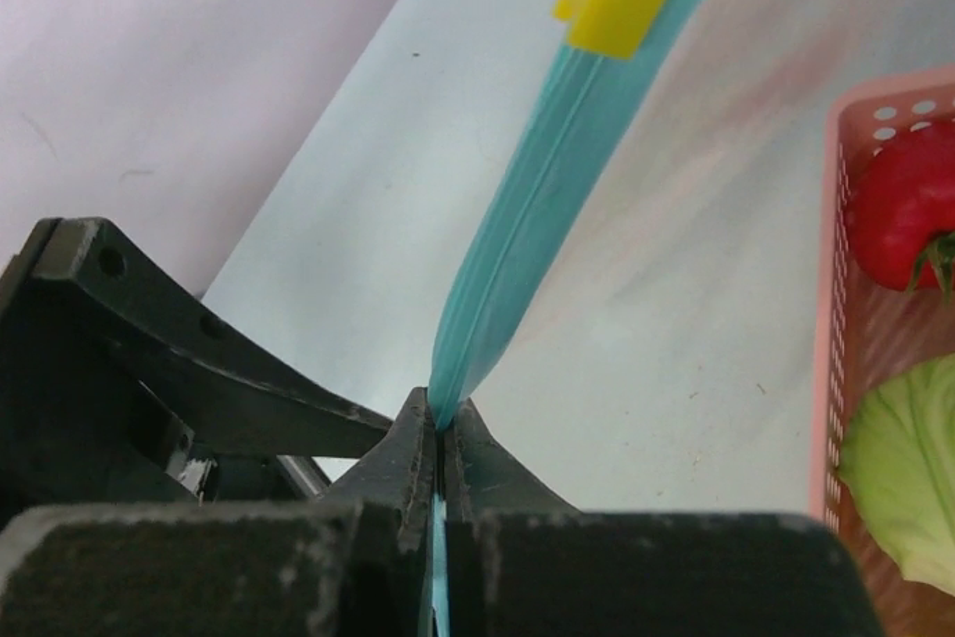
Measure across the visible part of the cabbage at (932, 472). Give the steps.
Physical size: about 9.0 cm
Edge pixels: (932, 360), (932, 586)
Apparent size = 586 - 360 = 226 px
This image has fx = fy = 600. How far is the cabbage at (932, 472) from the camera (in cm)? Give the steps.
Depth = focal length * physical size / apparent size = 600 * 9.0 / 226 = 23.9 cm
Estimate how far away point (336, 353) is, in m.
0.551
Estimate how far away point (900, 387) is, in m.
0.250
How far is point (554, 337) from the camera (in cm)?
43.1
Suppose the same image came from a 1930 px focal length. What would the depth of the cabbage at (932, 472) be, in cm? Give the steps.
Depth = focal length * physical size / apparent size = 1930 * 9.0 / 226 = 76.9 cm
